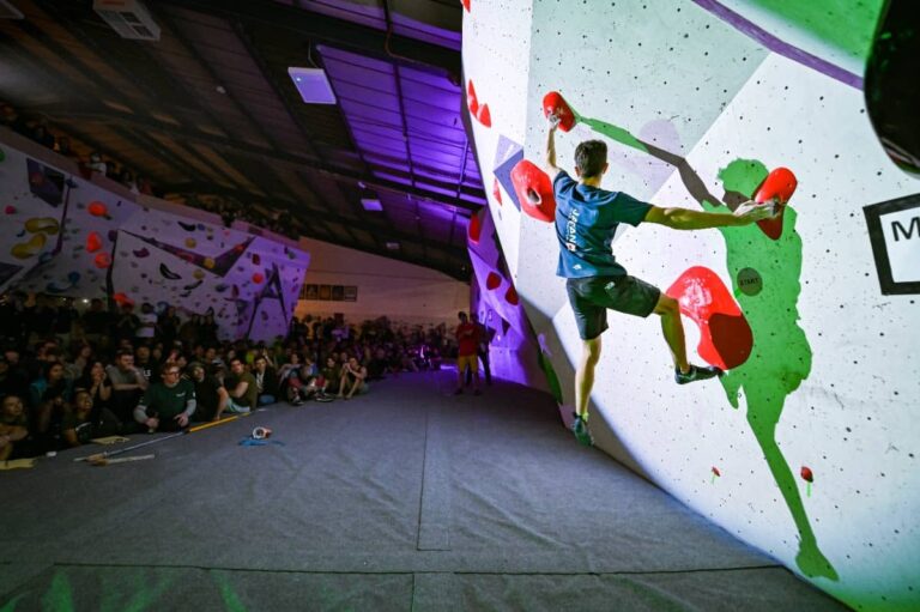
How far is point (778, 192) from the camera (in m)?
1.767
